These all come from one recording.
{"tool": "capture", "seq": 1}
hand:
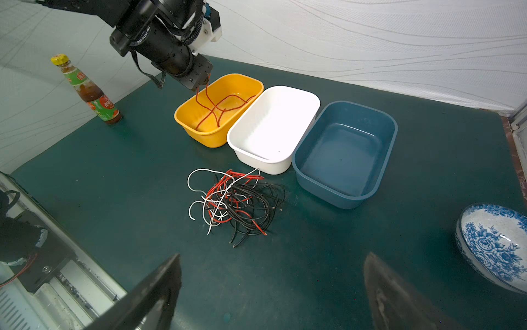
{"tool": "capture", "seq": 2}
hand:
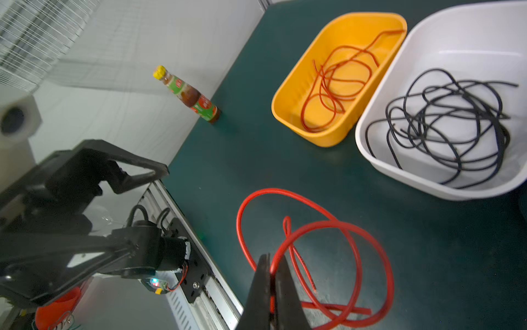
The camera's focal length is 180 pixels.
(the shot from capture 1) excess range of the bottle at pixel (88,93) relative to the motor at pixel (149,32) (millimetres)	255
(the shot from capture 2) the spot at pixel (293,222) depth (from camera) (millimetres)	331
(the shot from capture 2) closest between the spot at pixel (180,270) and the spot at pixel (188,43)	spot at pixel (180,270)
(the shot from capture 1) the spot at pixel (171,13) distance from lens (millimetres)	267
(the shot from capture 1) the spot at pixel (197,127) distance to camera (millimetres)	548
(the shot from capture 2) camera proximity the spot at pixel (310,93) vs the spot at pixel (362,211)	spot at pixel (362,211)
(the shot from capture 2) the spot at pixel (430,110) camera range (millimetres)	284
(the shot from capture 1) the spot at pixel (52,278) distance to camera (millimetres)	337
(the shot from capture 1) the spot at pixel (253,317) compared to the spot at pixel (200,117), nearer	spot at pixel (253,317)
